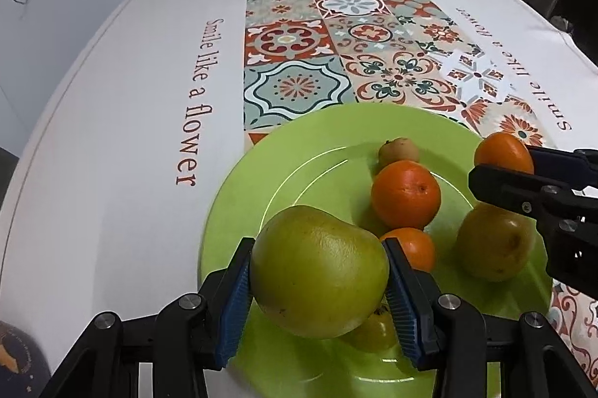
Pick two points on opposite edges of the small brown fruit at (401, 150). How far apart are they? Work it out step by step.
Real size ≈ 2.7 cm
Edge pixels: (377, 155), (418, 148)
Size in the image = √((418 - 377)² + (155 - 148)²) = 42 px
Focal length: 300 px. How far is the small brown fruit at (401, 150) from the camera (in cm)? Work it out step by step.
Distance from the camera = focal length × real size / size in the image = 300 × 2.7 / 42 = 19.3 cm
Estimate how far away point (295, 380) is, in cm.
11.9
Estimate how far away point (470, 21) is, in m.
0.37
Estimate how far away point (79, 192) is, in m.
0.20
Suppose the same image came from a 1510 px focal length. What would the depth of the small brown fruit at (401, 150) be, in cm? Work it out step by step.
Distance from the camera = focal length × real size / size in the image = 1510 × 2.7 / 42 = 97.1 cm
